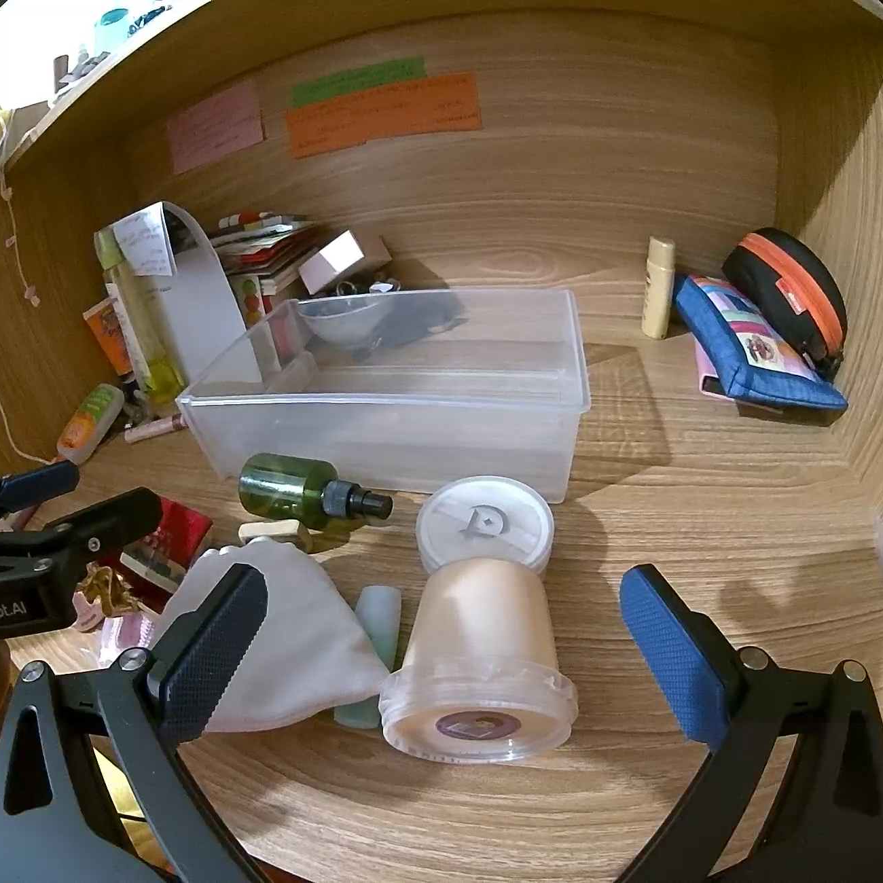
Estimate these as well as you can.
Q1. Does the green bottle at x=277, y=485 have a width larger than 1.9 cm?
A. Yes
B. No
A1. A

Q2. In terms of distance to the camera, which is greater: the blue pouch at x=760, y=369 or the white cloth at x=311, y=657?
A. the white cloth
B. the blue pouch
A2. B

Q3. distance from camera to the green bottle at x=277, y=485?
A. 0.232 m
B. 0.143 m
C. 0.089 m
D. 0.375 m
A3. A

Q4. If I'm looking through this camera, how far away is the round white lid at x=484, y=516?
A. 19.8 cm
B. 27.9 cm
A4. A

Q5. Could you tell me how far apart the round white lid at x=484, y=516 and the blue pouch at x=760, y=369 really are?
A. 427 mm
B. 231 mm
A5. B

